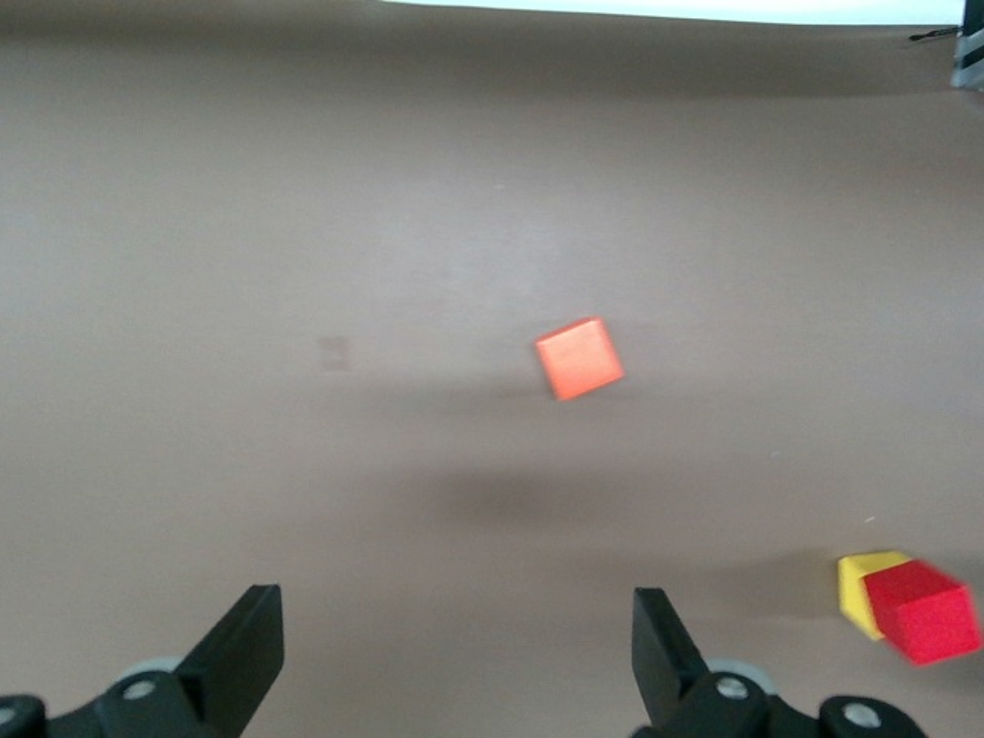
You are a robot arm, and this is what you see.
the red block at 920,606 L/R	right
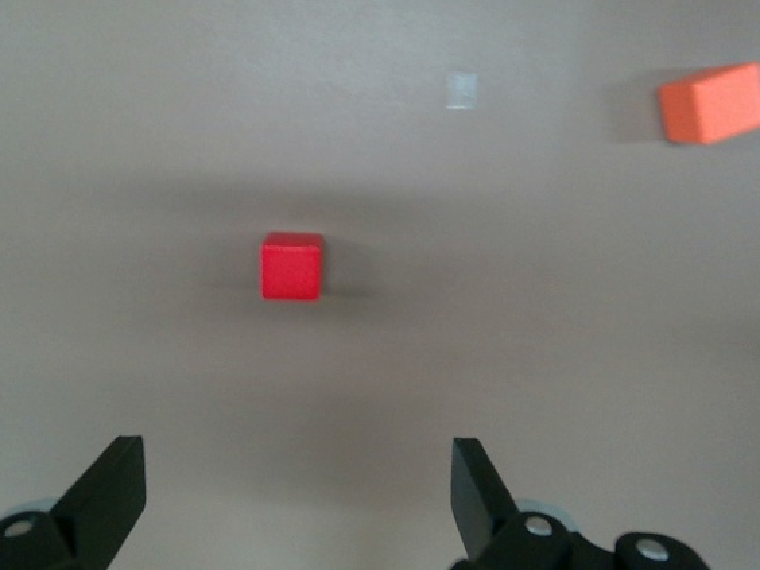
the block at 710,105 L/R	right
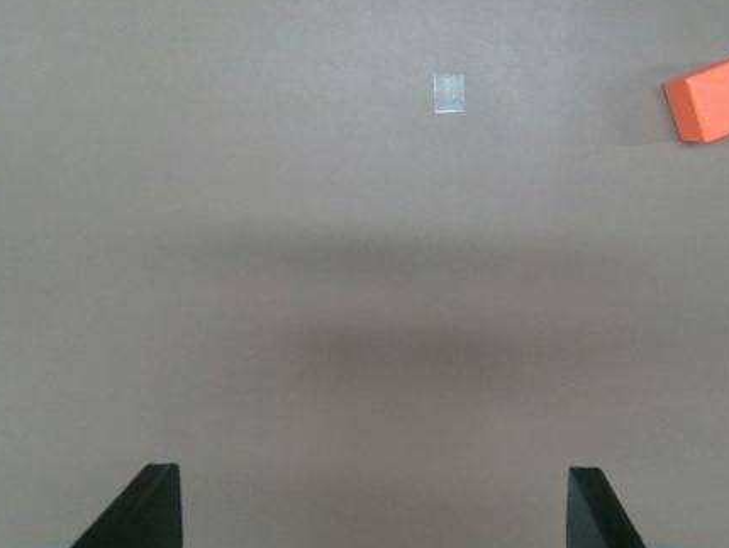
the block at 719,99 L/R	right
